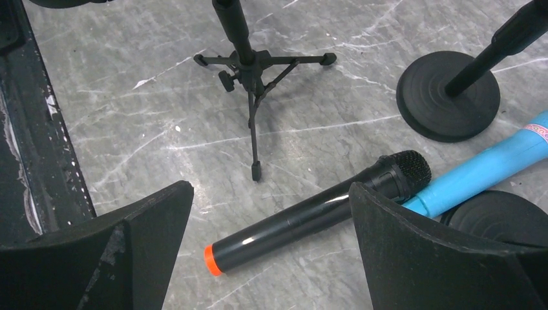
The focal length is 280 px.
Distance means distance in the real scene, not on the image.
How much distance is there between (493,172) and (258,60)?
254 mm

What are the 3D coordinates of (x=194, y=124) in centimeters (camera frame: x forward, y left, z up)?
(35.1, 10.6, 3.6)

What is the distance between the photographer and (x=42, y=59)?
0.401 m

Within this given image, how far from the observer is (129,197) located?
337 mm

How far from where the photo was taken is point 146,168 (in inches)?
13.56

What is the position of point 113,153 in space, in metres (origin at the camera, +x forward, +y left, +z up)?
(0.354, 0.210, 0.000)

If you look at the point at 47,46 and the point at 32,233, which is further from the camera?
the point at 47,46

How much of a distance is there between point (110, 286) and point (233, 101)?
0.293 metres

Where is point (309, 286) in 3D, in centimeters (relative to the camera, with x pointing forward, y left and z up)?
(29.5, -3.2, -14.0)

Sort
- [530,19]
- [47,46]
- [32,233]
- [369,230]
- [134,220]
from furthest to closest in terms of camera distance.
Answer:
1. [47,46]
2. [32,233]
3. [530,19]
4. [369,230]
5. [134,220]

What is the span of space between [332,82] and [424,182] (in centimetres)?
15.7

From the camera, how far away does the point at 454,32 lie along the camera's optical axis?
347 millimetres

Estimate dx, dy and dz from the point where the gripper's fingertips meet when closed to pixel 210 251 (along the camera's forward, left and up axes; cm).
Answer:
(13.6, 6.4, -8.1)

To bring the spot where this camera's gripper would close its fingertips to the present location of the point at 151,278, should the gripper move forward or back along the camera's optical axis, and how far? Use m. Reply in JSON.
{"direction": "back", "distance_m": 0.043}

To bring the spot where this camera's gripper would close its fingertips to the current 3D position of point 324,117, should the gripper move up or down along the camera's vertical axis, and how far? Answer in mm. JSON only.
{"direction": "up", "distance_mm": 62}

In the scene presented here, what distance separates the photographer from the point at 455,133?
303 mm

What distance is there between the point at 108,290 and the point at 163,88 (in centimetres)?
33.1

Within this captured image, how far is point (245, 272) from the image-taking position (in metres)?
0.305

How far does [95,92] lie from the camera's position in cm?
37.7

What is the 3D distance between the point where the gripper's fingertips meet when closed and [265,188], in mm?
176

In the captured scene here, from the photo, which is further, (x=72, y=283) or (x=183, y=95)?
(x=183, y=95)

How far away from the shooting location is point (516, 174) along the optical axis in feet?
0.987

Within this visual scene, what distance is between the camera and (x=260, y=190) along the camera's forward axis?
32.4 centimetres

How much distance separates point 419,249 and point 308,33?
34.4 cm

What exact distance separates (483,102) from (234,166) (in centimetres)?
28.9

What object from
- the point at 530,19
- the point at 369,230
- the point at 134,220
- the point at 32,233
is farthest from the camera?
the point at 32,233
